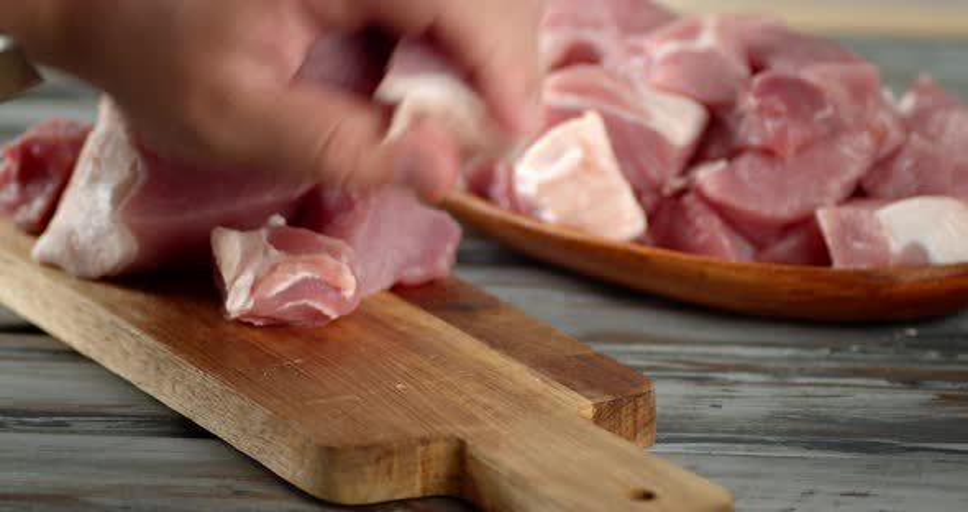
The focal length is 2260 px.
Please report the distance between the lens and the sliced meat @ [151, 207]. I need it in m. Close to 0.827 m.
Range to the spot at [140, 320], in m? The camera is 0.801 m from the spot at [140, 320].
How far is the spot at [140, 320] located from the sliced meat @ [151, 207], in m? Close to 0.048 m.
